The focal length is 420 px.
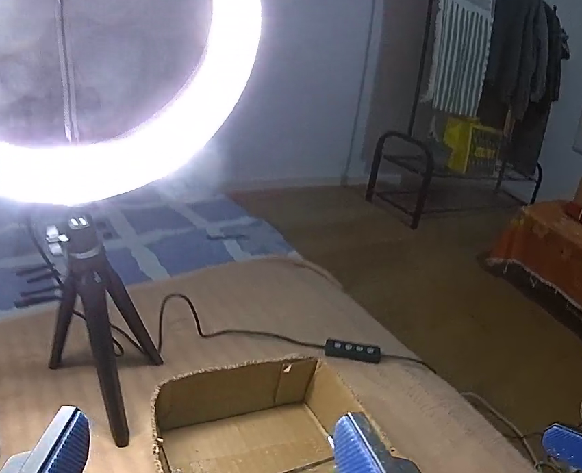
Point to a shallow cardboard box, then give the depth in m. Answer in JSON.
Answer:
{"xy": [179, 443], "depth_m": 0.327}

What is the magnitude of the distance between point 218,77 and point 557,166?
316.1cm

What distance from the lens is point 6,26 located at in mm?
207

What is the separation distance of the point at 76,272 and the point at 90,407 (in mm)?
147

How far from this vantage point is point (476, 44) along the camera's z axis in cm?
182.2

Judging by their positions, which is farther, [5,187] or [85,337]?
[85,337]

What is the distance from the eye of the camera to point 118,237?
70.0 centimetres

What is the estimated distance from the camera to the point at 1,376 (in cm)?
35.2

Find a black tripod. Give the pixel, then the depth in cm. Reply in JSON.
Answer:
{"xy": [97, 341], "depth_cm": 31.7}

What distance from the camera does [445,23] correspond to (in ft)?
5.427

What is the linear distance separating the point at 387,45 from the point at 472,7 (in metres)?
0.523

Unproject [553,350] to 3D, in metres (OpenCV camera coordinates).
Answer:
(0.921, 0.331, 1.208)

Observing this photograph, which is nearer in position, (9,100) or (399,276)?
(9,100)

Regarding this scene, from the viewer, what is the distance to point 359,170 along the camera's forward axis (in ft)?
7.556

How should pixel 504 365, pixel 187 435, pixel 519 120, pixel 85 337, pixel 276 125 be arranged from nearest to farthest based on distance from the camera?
pixel 187 435, pixel 85 337, pixel 504 365, pixel 276 125, pixel 519 120

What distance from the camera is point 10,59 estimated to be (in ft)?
0.715

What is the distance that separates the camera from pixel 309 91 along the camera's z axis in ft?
6.242

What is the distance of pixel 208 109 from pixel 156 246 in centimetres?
45.0

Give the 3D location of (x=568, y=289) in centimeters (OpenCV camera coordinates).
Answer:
(107.9, 14.5, 135.7)
